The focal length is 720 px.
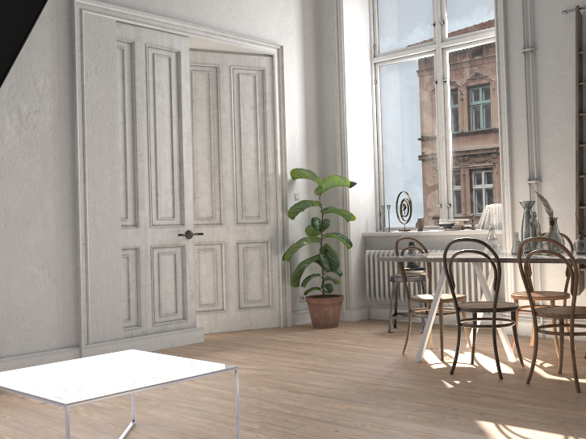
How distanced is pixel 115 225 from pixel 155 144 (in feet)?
2.76

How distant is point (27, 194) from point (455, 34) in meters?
4.45

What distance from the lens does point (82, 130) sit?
5814mm

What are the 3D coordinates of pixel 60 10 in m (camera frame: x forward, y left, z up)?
(5.70, 1.84, 1.66)

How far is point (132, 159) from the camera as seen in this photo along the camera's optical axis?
620cm

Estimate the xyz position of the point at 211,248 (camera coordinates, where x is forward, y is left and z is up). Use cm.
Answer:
(714, 81, -28)

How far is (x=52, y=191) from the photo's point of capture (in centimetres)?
562

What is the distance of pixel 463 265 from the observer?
6869 millimetres

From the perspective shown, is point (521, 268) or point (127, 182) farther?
point (127, 182)

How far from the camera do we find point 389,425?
11.9 ft

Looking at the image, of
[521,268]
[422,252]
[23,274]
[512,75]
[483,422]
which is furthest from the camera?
[512,75]

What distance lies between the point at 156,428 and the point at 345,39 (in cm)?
513

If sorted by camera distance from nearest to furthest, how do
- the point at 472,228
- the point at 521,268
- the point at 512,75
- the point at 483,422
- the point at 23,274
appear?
the point at 483,422
the point at 521,268
the point at 23,274
the point at 512,75
the point at 472,228

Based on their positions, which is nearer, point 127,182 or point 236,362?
point 236,362

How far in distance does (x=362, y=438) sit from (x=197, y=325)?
3825 mm

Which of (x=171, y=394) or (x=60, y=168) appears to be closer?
(x=171, y=394)

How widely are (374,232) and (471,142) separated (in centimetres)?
150

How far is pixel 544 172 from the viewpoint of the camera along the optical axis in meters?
6.14

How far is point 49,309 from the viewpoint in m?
5.58

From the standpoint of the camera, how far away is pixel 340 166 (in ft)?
25.3

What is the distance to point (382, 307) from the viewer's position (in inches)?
303

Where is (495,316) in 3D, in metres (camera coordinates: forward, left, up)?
(4.65, -1.32, -0.64)

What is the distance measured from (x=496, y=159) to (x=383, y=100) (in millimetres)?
1552
